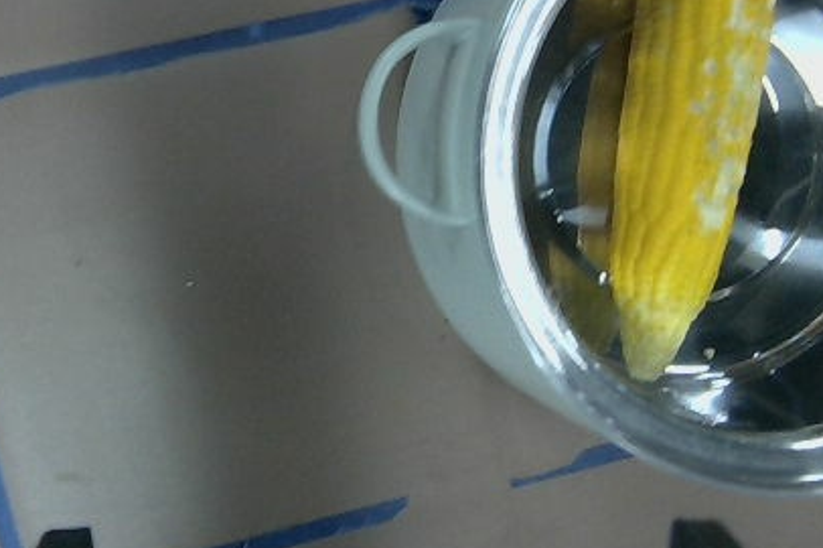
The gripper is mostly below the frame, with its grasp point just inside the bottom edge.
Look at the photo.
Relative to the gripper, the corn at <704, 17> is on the right.
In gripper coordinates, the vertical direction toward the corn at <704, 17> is up.
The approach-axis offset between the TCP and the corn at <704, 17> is 21.0 centimeters.
